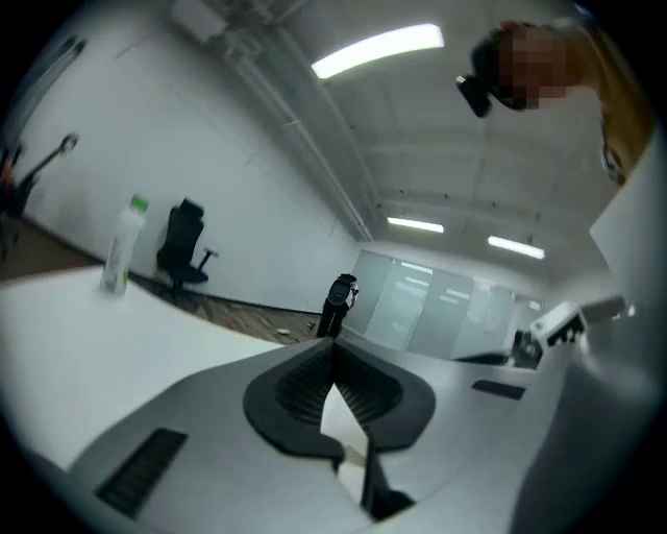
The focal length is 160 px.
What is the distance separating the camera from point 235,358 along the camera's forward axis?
0.831 ft

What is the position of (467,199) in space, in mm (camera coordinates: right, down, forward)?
(3030, -1494, 2743)

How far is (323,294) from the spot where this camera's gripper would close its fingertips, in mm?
4402

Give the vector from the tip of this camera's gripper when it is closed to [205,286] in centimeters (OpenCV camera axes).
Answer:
(-186.9, 24.4, 182.8)

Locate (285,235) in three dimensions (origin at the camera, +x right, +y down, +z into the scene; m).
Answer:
(-0.903, -0.587, 2.887)

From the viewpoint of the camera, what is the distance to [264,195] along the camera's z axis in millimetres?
2325

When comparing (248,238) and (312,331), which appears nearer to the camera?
(248,238)

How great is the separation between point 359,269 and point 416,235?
206.4cm

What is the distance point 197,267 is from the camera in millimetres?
1782

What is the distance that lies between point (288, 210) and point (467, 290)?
15.148ft

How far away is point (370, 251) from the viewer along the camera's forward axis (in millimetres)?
4935

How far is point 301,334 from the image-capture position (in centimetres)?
261.6

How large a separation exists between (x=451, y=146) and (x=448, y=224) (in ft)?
7.77

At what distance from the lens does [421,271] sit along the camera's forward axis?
13.161ft

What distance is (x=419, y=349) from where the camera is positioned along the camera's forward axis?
3.40 m

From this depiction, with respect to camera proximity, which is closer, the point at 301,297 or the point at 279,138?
the point at 279,138

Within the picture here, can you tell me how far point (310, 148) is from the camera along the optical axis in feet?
7.09

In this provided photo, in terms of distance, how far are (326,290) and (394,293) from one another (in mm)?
1921

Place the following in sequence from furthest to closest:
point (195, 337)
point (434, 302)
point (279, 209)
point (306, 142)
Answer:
1. point (434, 302)
2. point (279, 209)
3. point (306, 142)
4. point (195, 337)

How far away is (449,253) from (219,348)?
16.234 feet

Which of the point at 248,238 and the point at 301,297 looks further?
the point at 301,297

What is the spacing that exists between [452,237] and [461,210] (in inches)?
47.86

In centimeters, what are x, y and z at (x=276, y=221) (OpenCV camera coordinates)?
(-99.7, -79.4, 266.4)

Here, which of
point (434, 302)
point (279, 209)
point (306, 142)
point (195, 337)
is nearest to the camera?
point (195, 337)

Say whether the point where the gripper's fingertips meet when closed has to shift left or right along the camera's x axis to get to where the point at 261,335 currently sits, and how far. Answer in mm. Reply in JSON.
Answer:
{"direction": "left", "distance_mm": 975}

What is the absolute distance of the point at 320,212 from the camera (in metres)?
3.49

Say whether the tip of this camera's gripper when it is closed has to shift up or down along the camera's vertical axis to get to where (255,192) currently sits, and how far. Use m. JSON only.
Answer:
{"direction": "up", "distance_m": 1.211}
